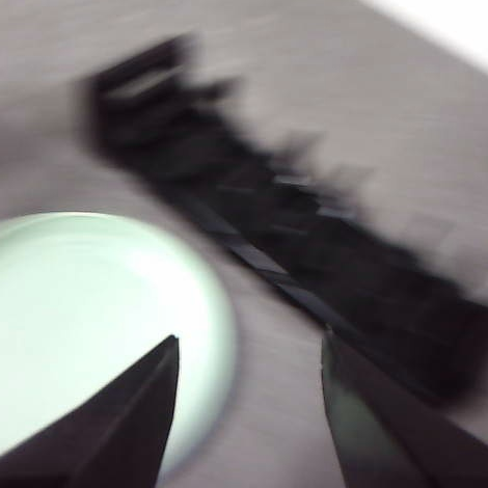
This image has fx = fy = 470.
<question>Please report the left/right offset of the rack located at 303,239 from the gripper. (in mm)</question>
<answer>right by 48</answer>
<question>What depth does the camera see the rack located at 303,239 at (mm)? Number only.</question>
<answer>412</answer>
<question>Report fingertip-to-green plate located at 64,322 range. (in mm) Number only.</question>
<answer>264</answer>
